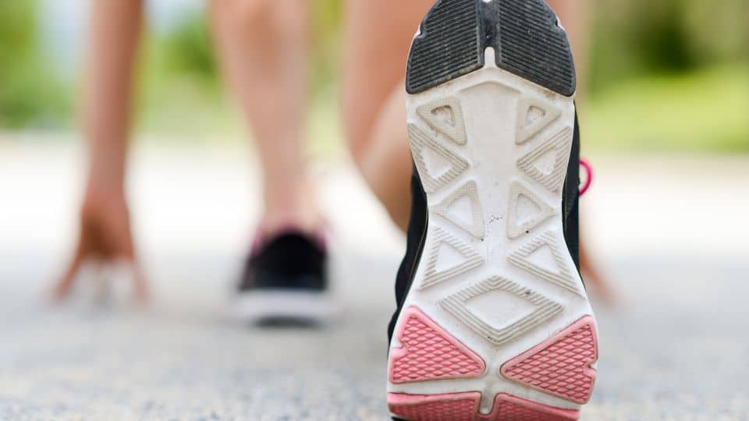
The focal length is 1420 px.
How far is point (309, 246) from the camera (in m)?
1.148
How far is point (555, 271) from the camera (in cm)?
74.6
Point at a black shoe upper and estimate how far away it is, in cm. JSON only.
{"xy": [424, 217], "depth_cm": 78.1}
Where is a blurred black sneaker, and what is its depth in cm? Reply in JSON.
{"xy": [285, 281], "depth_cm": 113.5}
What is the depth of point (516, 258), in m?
0.747
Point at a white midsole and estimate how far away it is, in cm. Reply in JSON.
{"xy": [494, 238], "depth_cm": 75.0}
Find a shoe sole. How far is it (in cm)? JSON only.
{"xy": [283, 307], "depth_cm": 113.2}
